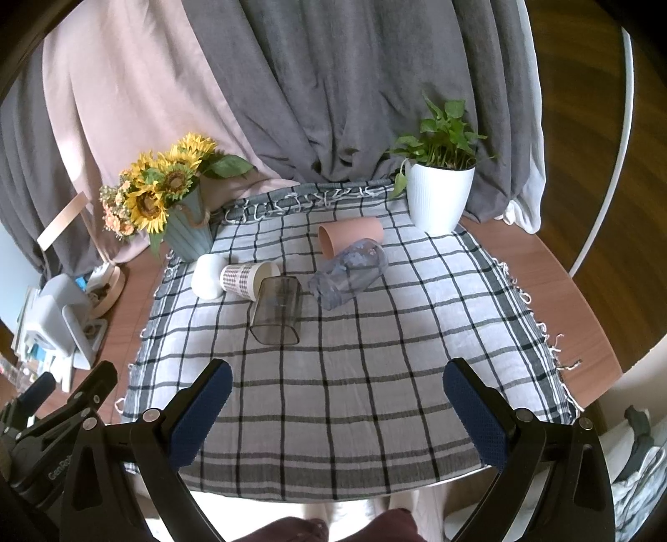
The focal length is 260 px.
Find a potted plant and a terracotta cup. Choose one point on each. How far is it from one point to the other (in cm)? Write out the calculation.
Potted plant: pixel (440, 188), depth ≈ 40.6 cm
Terracotta cup: pixel (349, 234), depth ≈ 42.6 cm
Difference in the image plane ≈ 18.4 cm
Depth difference = 42.6 - 40.6 = 2.0 cm
Straight-line distance = √(difference in the image plane² + depth difference²) = √(18.4² + 2.0²) = 18.5 cm
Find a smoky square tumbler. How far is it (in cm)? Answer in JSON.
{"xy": [277, 311], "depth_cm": 34.4}
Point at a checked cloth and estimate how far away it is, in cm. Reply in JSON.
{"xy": [375, 375], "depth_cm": 31.9}
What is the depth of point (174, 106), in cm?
38.0
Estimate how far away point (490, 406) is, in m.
0.07
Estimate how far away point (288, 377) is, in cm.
32.9
